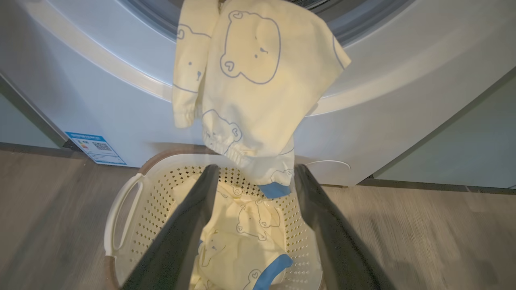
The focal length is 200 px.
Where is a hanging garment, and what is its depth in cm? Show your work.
Position in the image: (250, 80)
Edge pixels: (175, 51), (308, 113)
Size in the image = √((308 − 175)² + (113 − 51)²) = 147 px
True size ≈ 14.3 cm
Depth = focal length × true size / size in the image = 200 × 14.3 / 147 = 19.5 cm
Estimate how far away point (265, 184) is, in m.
0.37
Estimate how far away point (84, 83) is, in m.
0.24
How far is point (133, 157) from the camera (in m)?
0.41
